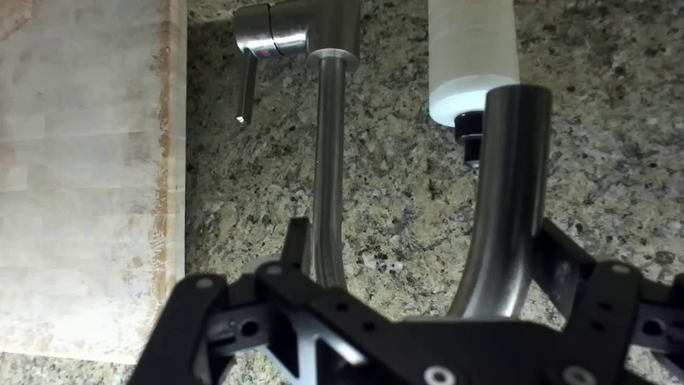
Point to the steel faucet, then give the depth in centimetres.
(510, 187), 14.6 centimetres
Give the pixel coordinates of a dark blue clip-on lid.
can't see any dark blue clip-on lid
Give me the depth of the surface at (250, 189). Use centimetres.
40.1
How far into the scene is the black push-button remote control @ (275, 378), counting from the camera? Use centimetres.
no black push-button remote control visible
